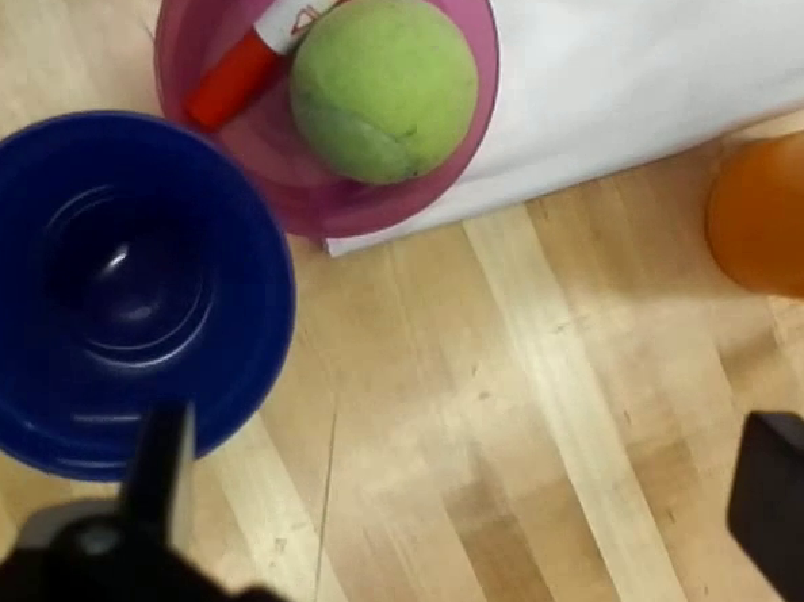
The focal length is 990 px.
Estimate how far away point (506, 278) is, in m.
0.407
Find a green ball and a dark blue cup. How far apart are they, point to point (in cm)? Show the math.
Green ball: at (386, 72), depth ≈ 32.3 cm
Dark blue cup: at (103, 295), depth ≈ 28.5 cm
Offset in the image plane ≈ 11.3 cm
Depth offset = 32.3 - 28.5 = 3.8 cm
Total distance = √(offset in the image plane² + depth offset²) = √(11.3² + 3.8²) = 11.9 cm
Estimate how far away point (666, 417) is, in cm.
42.0
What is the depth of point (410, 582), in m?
0.415
